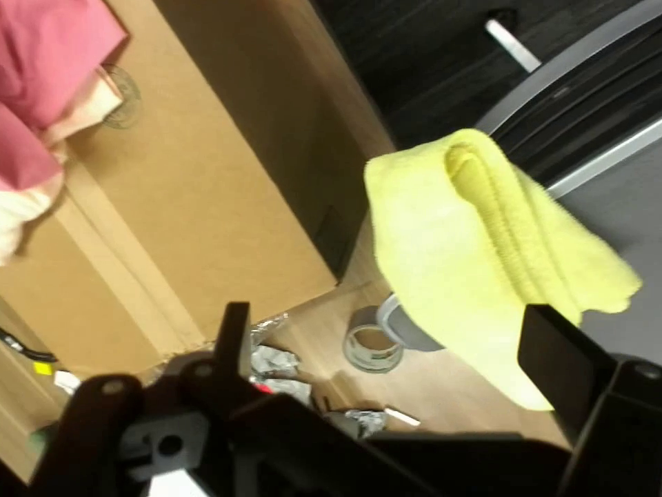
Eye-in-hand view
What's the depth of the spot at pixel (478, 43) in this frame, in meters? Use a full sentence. The estimated depth of the spot at pixel (478, 43) from the camera is 1.228 m.
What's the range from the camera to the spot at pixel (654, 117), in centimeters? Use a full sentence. In camera coordinates, the spot at pixel (654, 117) has a depth of 26.4 cm.
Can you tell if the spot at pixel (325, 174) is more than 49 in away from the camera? no
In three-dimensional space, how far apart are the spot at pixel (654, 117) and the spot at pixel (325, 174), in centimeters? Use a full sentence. Taking depth into account, the spot at pixel (654, 117) and the spot at pixel (325, 174) are 29.2 cm apart.
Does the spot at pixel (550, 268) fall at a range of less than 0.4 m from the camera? yes
